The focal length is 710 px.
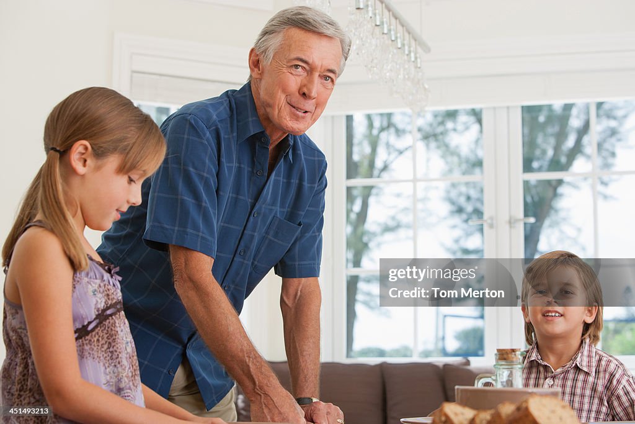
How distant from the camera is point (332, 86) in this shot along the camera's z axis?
5.33ft

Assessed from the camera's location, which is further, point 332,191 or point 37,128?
point 332,191

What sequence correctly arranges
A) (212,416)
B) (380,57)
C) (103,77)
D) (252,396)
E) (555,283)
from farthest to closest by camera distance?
(103,77)
(380,57)
(555,283)
(212,416)
(252,396)

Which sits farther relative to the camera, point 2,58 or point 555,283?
point 2,58

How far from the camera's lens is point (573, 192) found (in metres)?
3.88

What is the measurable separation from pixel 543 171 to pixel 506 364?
3.27 meters

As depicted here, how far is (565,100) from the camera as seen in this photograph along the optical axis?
386 cm

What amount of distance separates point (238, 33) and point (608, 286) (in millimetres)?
2459

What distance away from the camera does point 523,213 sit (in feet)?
12.9

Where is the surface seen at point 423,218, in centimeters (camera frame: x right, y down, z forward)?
(61, 4, 405)

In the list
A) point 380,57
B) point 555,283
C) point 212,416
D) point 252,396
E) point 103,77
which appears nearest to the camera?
point 252,396

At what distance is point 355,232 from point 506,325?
1.00 m

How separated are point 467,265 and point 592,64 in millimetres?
1280

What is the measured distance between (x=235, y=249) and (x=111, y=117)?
534mm

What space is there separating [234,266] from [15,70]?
247 centimetres

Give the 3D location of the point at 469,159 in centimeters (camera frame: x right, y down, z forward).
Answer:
(86, -30, 404)

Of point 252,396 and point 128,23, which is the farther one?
point 128,23

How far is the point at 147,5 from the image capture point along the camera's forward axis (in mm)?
3871

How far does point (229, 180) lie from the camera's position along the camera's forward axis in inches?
58.9

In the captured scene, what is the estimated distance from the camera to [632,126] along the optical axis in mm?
3857

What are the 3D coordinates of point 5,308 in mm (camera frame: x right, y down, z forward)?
(-442, 137, 1006)

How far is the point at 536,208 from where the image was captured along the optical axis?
12.8 ft

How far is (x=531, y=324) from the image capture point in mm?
2143
